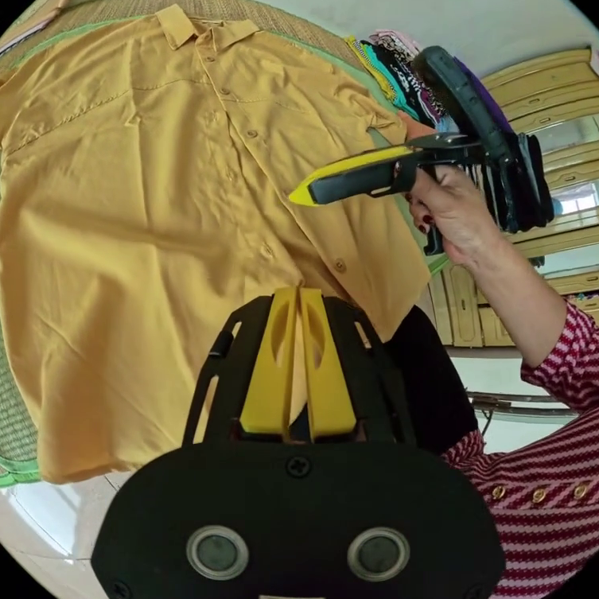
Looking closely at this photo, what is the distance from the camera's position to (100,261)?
0.468ft

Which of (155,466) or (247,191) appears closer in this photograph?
(155,466)

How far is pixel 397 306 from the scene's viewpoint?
0.289m

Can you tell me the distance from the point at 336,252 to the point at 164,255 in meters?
0.169

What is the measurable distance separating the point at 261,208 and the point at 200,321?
0.410 ft

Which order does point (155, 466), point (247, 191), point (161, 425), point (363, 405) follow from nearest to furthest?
point (155, 466) < point (363, 405) < point (161, 425) < point (247, 191)

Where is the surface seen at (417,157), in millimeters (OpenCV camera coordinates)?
(86, -104, 131)

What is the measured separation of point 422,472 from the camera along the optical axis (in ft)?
0.140

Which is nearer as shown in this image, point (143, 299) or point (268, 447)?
point (268, 447)

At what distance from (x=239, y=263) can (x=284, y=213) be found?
0.239 ft

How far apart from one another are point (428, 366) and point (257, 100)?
47.7cm

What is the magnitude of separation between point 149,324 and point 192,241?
0.081 metres

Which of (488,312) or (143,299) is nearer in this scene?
(143,299)

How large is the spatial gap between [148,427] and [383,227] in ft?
1.207

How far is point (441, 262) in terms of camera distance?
0.462 metres

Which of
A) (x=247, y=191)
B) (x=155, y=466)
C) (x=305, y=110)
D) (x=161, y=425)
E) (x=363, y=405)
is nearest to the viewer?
(x=155, y=466)

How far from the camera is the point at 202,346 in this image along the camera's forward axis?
6.92 inches

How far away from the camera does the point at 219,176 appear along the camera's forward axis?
0.661ft

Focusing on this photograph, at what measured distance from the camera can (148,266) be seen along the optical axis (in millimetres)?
163

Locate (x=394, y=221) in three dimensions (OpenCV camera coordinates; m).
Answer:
(0.159, -0.131, 0.344)

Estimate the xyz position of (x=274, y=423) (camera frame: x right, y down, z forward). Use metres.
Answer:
(-0.008, 0.038, 0.063)

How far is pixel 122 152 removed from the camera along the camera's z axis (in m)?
0.153

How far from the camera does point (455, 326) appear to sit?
136.7cm
